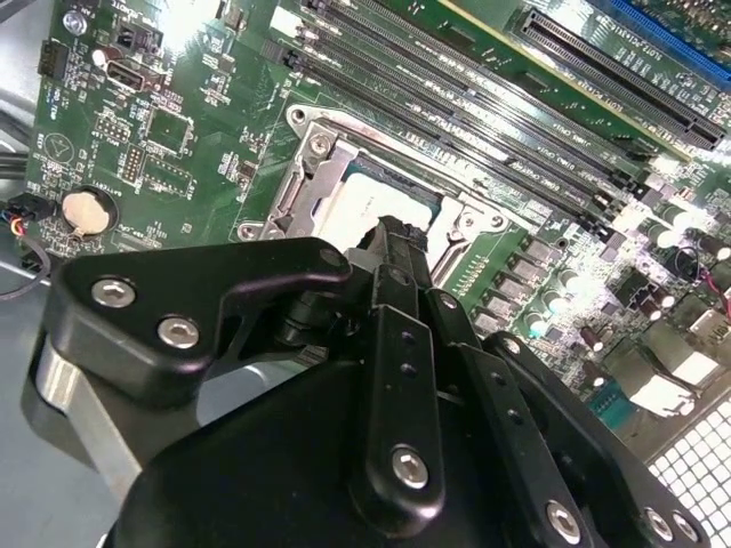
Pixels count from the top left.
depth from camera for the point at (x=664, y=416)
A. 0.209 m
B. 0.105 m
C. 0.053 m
A. 0.209 m
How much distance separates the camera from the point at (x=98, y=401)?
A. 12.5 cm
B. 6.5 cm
B. 6.5 cm
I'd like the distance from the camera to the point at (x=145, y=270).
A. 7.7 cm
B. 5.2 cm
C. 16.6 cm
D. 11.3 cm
A. 7.7 cm
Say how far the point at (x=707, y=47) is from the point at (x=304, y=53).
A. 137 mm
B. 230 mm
A. 137 mm
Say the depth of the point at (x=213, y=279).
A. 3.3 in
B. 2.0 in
A. 3.3 in
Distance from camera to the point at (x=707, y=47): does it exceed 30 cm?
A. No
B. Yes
A. No
